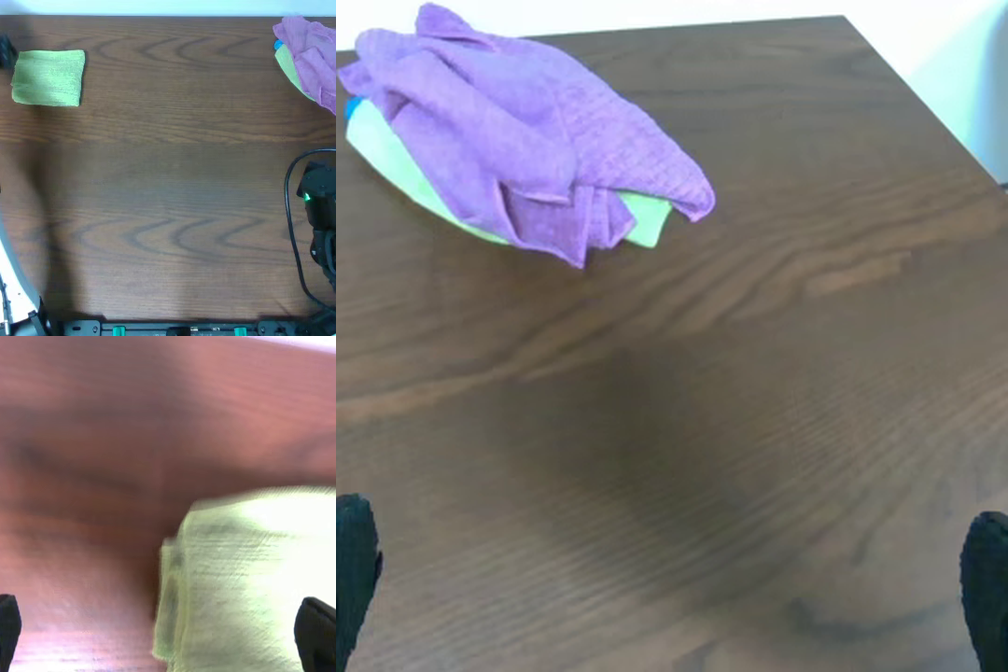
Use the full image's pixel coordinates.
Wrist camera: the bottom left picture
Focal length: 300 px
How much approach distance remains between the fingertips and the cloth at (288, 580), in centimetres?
~6.8 cm
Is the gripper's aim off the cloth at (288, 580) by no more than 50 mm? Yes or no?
No
